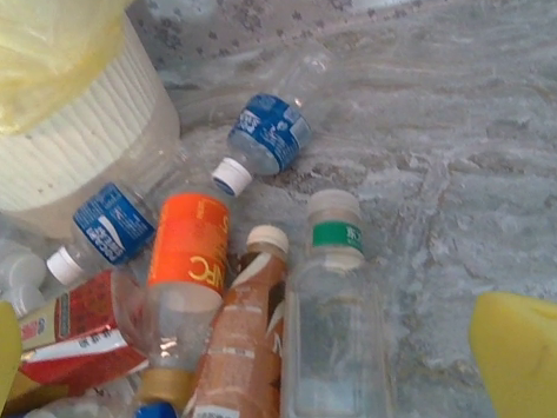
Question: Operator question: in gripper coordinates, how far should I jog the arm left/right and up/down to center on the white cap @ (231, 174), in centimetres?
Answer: Left by 0.7 cm, down by 12.0 cm.

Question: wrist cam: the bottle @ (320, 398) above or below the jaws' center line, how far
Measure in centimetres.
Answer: Down by 15.4 cm.

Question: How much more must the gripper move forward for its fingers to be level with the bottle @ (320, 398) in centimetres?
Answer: Approximately 9.3 cm.

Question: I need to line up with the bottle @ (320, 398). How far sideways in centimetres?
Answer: Right by 4.3 cm.

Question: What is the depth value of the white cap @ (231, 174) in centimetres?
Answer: Approximately 39.7 cm.

